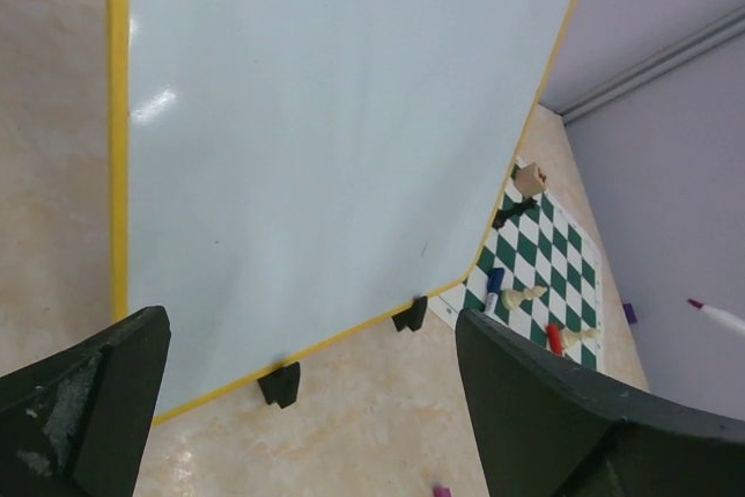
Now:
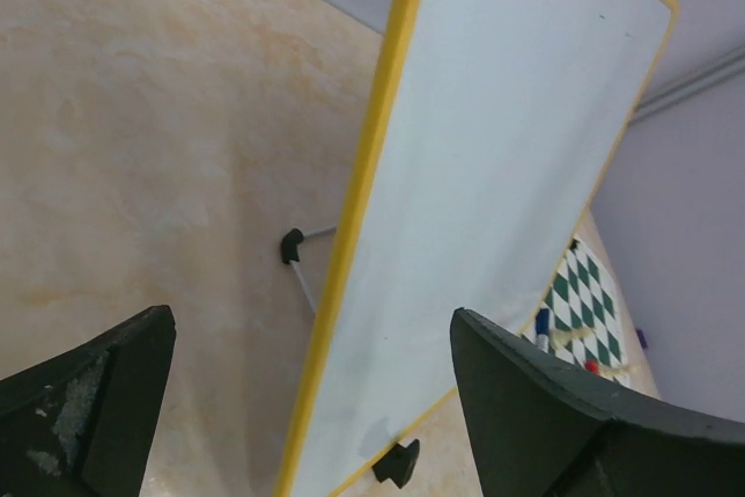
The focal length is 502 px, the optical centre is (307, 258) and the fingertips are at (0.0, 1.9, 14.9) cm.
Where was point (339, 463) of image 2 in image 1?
[202, 370]
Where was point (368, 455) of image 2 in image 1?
[247, 372]
